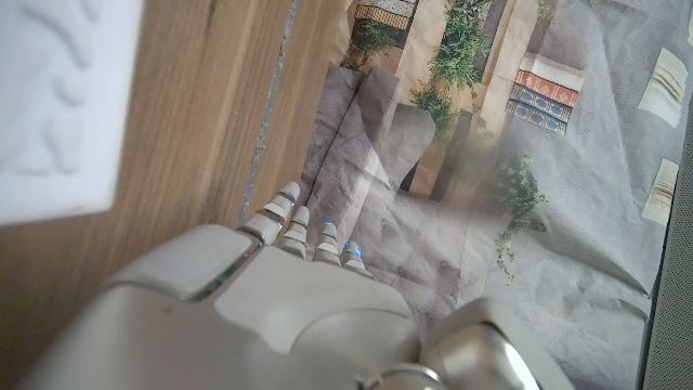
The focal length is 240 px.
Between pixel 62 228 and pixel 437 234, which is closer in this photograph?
pixel 62 228

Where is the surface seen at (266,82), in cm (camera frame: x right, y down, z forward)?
(-8.5, -11.3, 24.6)

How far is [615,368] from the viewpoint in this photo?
51.9 cm

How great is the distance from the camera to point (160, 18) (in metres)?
0.115

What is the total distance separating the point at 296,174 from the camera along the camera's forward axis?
475mm

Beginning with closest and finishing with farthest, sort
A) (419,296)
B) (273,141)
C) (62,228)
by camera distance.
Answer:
(62,228), (273,141), (419,296)

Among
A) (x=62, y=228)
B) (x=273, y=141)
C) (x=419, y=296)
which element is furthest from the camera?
(x=419, y=296)

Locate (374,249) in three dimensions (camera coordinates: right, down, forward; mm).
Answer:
(50, 91, 518)

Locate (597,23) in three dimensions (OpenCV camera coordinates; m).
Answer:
(0.542, -0.366, 0.533)

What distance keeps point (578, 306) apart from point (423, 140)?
48.4cm

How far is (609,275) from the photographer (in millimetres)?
541

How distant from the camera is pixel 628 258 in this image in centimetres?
53.4

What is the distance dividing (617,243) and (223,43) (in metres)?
0.790

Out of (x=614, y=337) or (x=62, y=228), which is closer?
(x=62, y=228)

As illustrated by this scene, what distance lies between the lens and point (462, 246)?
544 millimetres

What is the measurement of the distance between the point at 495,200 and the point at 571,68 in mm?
316

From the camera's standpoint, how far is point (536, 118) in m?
0.530

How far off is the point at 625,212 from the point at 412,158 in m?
0.486

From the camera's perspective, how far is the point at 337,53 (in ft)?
1.752

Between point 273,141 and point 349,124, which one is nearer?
point 273,141

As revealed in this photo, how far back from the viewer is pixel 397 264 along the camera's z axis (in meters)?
0.523

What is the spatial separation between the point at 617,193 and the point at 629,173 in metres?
0.048

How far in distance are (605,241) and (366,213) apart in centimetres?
52.7
